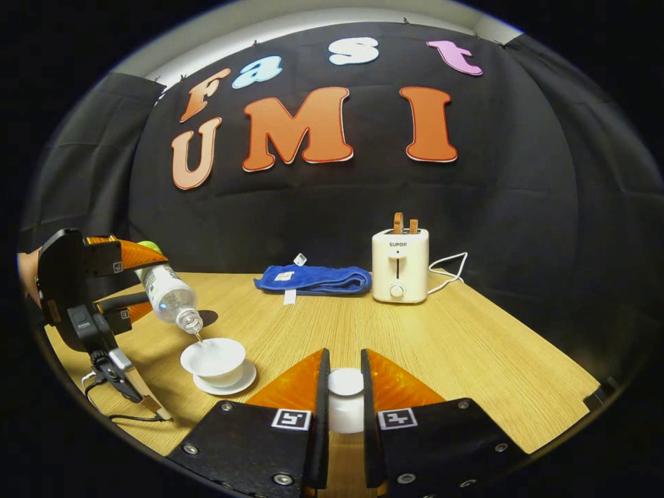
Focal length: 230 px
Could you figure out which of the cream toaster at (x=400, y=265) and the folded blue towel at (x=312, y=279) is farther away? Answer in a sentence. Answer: The folded blue towel is the farther one.
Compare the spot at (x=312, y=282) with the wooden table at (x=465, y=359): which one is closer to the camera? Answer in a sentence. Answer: It looks like the wooden table at (x=465, y=359) is nearer.
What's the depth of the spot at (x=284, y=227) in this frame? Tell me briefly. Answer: Maybe 71.5 cm.
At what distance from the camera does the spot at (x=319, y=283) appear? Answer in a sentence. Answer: The spot at (x=319, y=283) sits about 56.3 cm away.
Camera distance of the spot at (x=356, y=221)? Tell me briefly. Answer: 65.5 cm, roughly.
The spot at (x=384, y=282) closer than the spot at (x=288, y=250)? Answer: yep
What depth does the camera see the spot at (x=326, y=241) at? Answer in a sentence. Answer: It's about 69.5 cm away.
